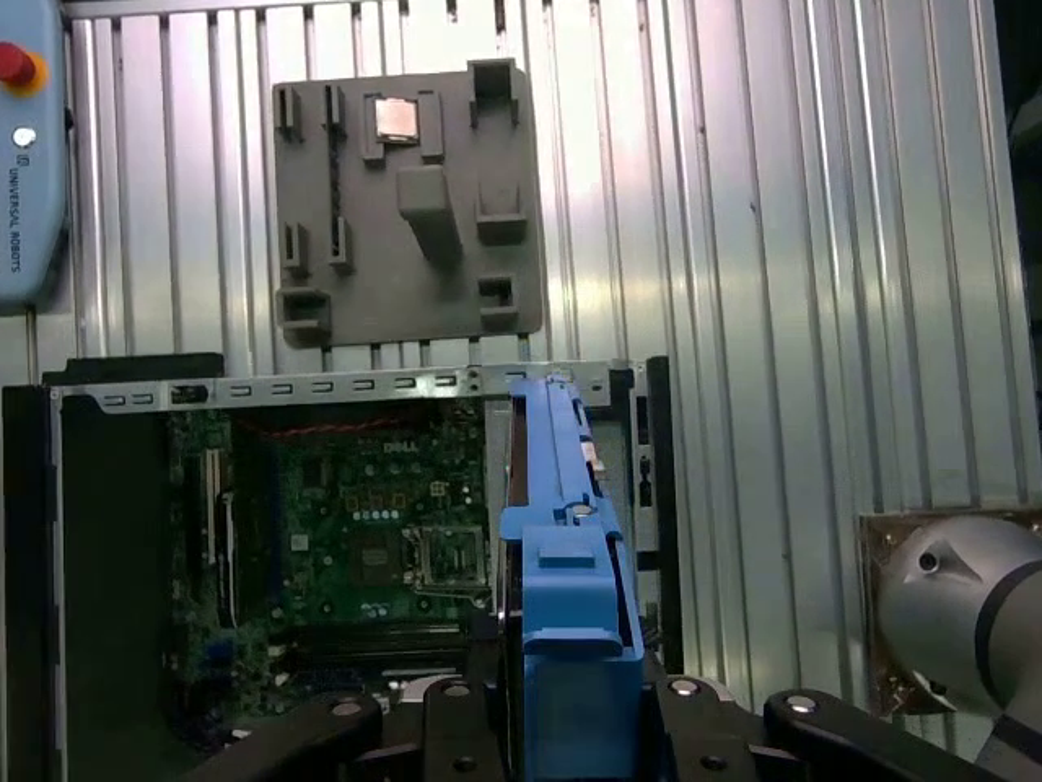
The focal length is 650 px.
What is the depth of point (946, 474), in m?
0.525
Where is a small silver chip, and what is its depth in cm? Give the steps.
Location: (396, 113)
Endpoints: (396, 98), (396, 142)
Span in the image = 142 − 98 = 44 px
True span ≈ 3.6 cm
Depth = focal length × true span ÷ span in the image = 650 × 3.6 ÷ 44 = 53.2 cm
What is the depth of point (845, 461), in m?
0.524
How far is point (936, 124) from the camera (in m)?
0.539
